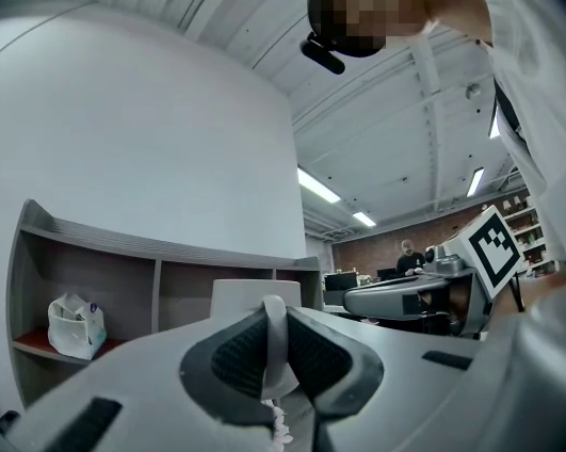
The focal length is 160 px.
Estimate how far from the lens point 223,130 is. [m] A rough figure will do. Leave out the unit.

0.65

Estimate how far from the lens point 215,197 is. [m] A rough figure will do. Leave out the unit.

0.55

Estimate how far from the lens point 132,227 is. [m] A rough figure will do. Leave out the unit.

0.33

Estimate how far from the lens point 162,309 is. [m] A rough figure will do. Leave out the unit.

0.33

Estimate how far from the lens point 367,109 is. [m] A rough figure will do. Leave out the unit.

1.50

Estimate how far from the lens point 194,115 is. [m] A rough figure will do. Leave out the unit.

0.56

